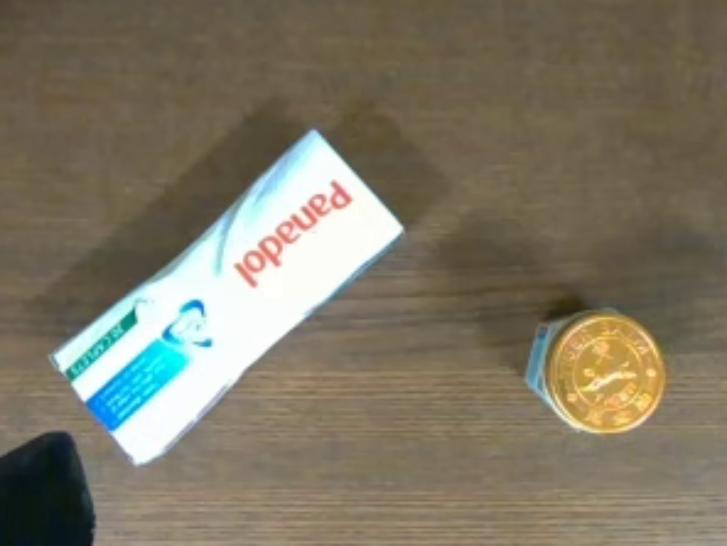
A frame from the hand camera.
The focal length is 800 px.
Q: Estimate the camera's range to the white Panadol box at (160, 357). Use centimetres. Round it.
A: ~27cm.
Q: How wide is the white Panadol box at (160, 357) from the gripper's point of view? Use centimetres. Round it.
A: ~4cm.
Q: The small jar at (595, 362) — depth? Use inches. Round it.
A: ~10in.
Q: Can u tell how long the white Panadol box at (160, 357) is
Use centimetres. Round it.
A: ~12cm.
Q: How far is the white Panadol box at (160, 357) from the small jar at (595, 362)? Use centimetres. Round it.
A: ~15cm.
